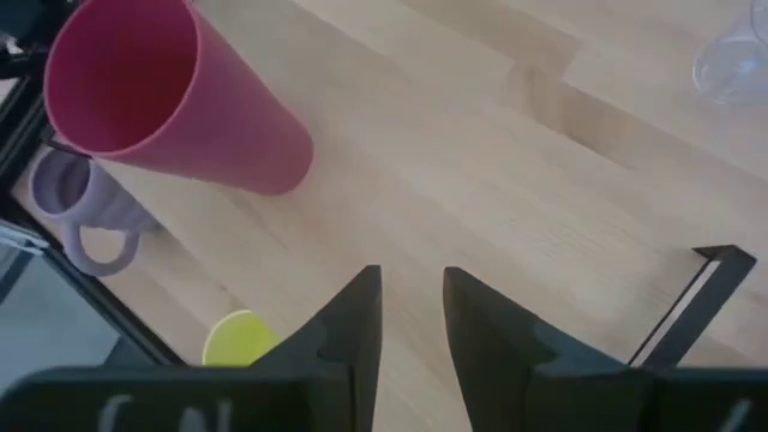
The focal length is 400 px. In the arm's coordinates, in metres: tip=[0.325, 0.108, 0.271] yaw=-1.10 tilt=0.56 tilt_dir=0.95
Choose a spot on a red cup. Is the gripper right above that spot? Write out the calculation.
Red cup: at (161, 106)
Where the gripper would land: (463, 276)
Offset right in the picture ≈ -0.144 m
Offset up in the picture ≈ 0.089 m
Picture right, in the arm's axes = (cos(yaw), sin(yaw)) = (cos(-1.10), sin(-1.10)) = (0.454, -0.891)
Picture up, in the arm's axes = (-sin(yaw), cos(yaw)) = (0.891, 0.454)
Move = offset right × picture right + offset up × picture up = -0.144 × (0.454, -0.891) + 0.089 × (0.891, 0.454) = (0.014, 0.169) m
Goal = tip + move = (0.325, 0.108) + (0.014, 0.169) = (0.339, 0.277) m
Distance to move = √(0.014² + 0.169²) = 0.170 m
Lined up (within 0.02 m)? 0.170 ≥ 0.02, so no
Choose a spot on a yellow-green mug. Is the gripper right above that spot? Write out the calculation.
Yellow-green mug: at (241, 340)
Where the gripper would land: (463, 276)
Offset right in the picture ≈ -0.201 m
Offset up in the picture ≈ -0.058 m
Picture right, in the arm's axes = (cos(yaw), sin(yaw)) = (cos(-1.10), sin(-1.10)) = (0.454, -0.891)
Picture up, in the arm's axes = (-sin(yaw), cos(yaw)) = (0.891, 0.454)
Move = offset right × picture right + offset up × picture up = -0.201 × (0.454, -0.891) + (-0.058) × (0.891, 0.454) = (-0.143, 0.153) m
Goal = tip + move = (0.325, 0.108) + (-0.143, 0.153) = (0.182, 0.261) m
Distance to move = √((-0.143)² + 0.153²) = 0.209 m
Lined up (within 0.02 m)? 0.209 ≥ 0.02, so no
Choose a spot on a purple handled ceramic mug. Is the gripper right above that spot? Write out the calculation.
Purple handled ceramic mug: at (78, 197)
Where the gripper would land: (463, 276)
Offset right in the picture ≈ -0.379 m
Offset up in the picture ≈ 0.076 m
Picture right, in the arm's axes = (cos(yaw), sin(yaw)) = (cos(-1.10), sin(-1.10)) = (0.454, -0.891)
Picture up, in the arm's axes = (-sin(yaw), cos(yaw)) = (0.891, 0.454)
Move = offset right × picture right + offset up × picture up = -0.379 × (0.454, -0.891) + 0.076 × (0.891, 0.454) = (-0.104, 0.372) m
Goal = tip + move = (0.325, 0.108) + (-0.104, 0.372) = (0.221, 0.480) m
Distance to move = √((-0.104)² + 0.372²) = 0.386 m
Lined up (within 0.02 m)? 0.386 ≥ 0.02, so no
